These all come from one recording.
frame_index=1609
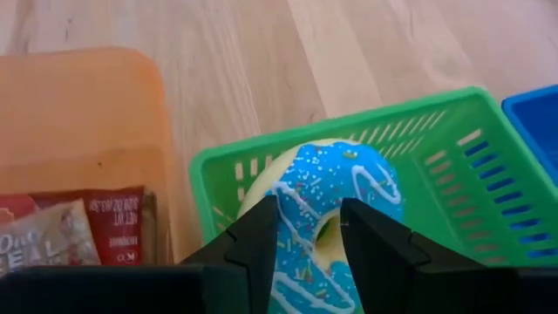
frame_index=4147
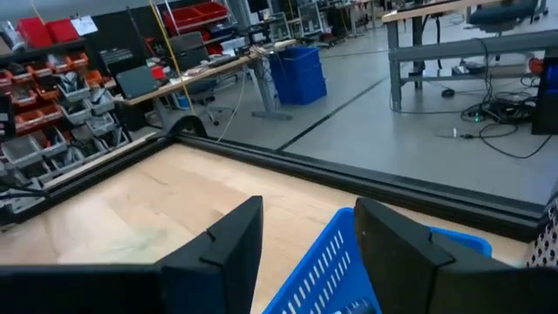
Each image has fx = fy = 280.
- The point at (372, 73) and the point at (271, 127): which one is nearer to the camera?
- The point at (271, 127).
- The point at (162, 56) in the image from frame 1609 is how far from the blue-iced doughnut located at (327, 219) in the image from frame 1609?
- Around 164mm.
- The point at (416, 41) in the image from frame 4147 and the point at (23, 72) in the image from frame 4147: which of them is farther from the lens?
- The point at (416, 41) in the image from frame 4147, by depth.
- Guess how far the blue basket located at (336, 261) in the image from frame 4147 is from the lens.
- That's 244mm.
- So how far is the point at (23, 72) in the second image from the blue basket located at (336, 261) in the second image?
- 2226mm or so.
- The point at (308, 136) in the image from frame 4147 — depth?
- Somewhere near 2601mm.
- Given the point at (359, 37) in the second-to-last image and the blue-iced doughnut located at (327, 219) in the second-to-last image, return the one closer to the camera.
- The blue-iced doughnut located at (327, 219) in the second-to-last image, I think.
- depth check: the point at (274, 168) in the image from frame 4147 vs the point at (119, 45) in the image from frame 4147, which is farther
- The point at (119, 45) in the image from frame 4147 is deeper.
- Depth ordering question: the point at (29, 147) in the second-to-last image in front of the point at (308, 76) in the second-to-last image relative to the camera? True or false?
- true
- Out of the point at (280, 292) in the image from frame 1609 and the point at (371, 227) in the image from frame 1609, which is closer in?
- The point at (371, 227) in the image from frame 1609 is in front.
